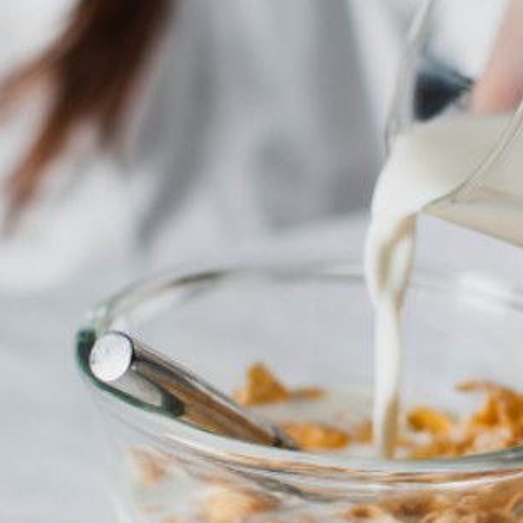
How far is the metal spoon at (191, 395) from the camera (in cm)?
45.8
